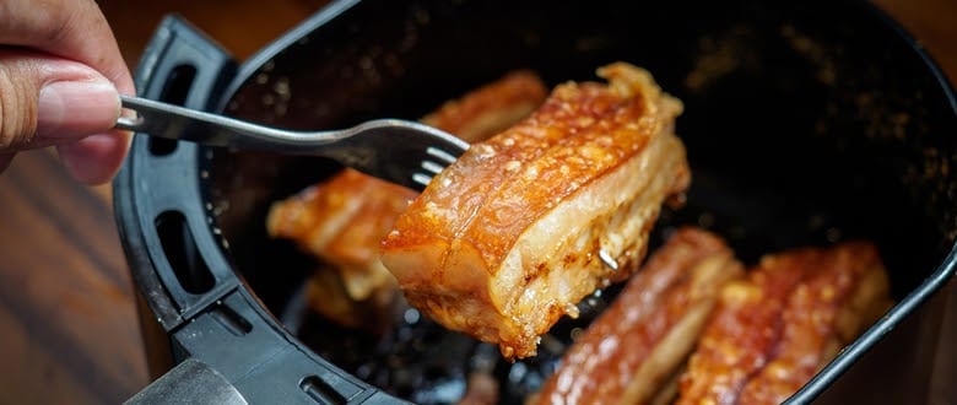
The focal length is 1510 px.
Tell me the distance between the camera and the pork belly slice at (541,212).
0.436 metres
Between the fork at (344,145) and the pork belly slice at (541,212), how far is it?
0.068 metres
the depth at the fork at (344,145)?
0.463 metres
